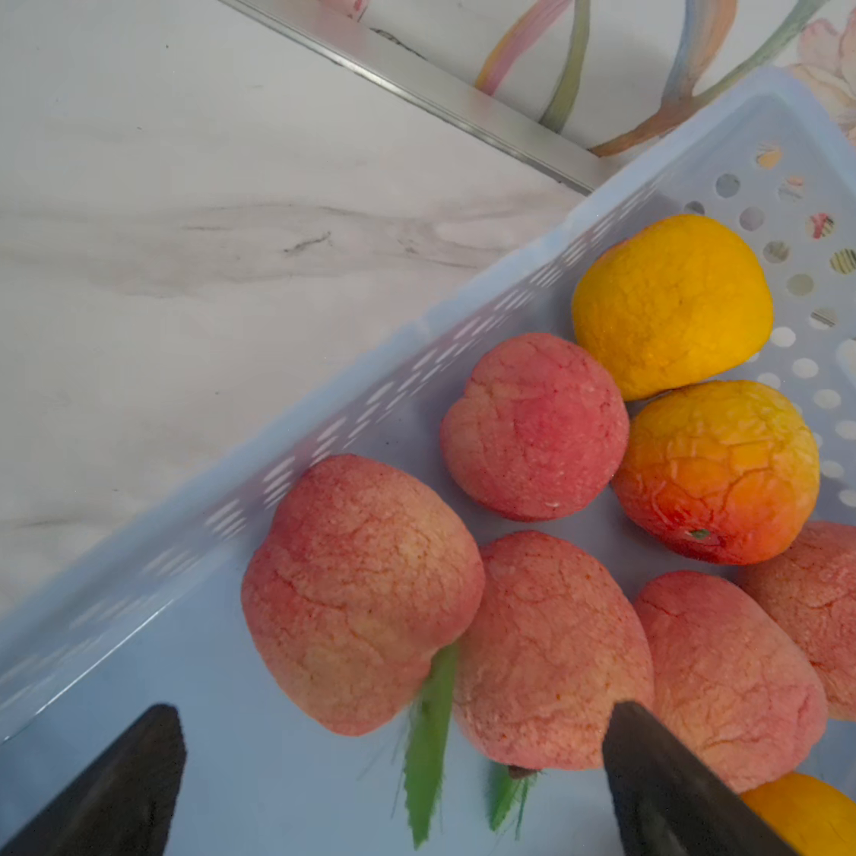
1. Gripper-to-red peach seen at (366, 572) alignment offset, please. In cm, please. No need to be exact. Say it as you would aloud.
Left by one centimetre, up by one centimetre.
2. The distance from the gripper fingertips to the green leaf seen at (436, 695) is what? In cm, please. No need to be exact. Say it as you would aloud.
Four centimetres.
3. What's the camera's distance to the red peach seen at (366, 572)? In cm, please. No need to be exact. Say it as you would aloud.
Twelve centimetres.
